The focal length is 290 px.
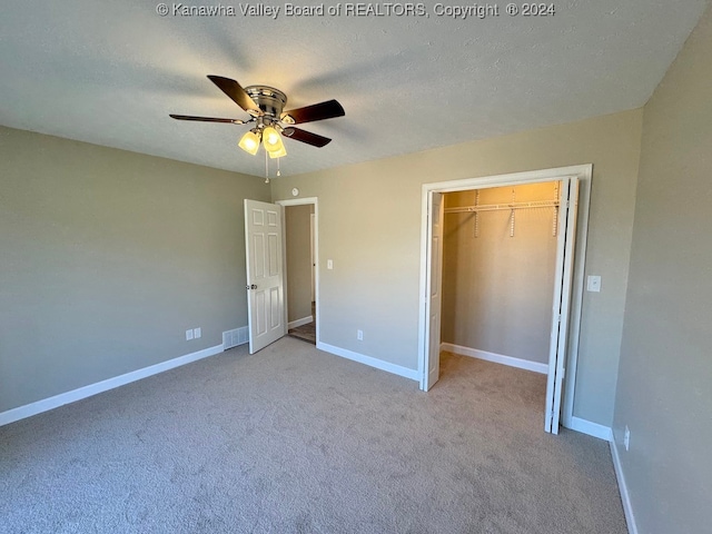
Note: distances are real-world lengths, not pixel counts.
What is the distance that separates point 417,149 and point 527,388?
8.74 ft

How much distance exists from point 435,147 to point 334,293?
2082 mm

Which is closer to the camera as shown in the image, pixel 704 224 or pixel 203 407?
pixel 704 224

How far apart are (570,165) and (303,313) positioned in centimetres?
433

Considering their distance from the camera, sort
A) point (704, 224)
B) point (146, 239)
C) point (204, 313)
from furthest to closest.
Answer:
point (204, 313)
point (146, 239)
point (704, 224)

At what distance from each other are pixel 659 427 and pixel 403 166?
8.63 ft

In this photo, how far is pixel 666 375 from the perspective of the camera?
4.12 feet

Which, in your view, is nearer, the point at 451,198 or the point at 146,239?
the point at 146,239

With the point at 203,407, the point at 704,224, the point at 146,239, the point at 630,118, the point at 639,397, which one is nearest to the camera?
the point at 704,224

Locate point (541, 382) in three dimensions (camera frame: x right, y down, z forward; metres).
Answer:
(1.98, 1.23, 3.12)

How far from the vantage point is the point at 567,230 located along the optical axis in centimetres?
211

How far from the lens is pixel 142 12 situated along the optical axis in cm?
114

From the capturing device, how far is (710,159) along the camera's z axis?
1.02 metres

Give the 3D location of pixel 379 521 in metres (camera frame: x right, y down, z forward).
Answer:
(0.13, 1.39, 1.59)

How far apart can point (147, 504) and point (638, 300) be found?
10.3ft

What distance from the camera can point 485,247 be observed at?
3596mm

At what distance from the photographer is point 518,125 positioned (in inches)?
88.2

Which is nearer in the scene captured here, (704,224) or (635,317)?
(704,224)

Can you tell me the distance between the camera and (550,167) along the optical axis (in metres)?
2.28

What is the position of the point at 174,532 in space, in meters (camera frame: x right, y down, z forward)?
(-0.95, 1.39, 1.52)

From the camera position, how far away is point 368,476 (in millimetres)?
1884

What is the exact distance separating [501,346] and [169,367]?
395 centimetres

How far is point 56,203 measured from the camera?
2.56 meters
